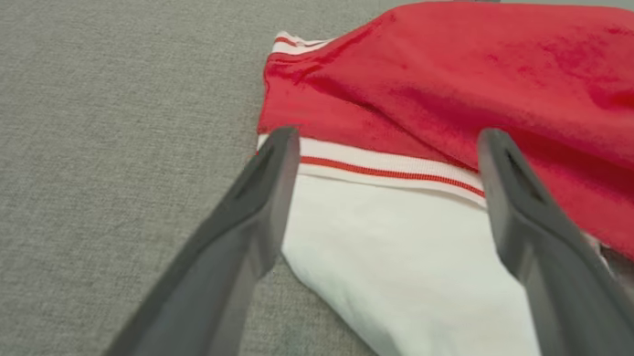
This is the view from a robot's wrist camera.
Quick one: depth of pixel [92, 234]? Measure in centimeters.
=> Approximately 18 centimeters
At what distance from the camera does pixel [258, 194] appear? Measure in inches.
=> Approximately 3 inches
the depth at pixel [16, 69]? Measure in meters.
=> Approximately 0.23 meters
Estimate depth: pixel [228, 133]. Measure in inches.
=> Approximately 8 inches
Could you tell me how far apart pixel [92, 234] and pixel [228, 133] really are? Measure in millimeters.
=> Approximately 69 millimeters
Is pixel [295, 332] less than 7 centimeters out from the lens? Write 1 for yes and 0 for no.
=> 0
